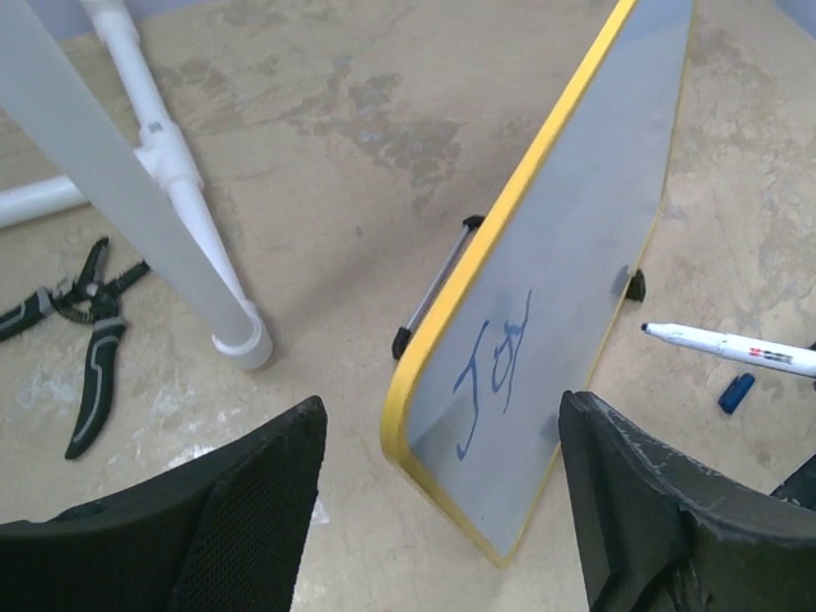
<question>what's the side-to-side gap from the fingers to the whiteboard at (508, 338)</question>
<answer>1.8 cm right</answer>
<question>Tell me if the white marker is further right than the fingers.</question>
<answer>yes</answer>
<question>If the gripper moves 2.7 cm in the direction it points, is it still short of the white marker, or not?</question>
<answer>yes</answer>
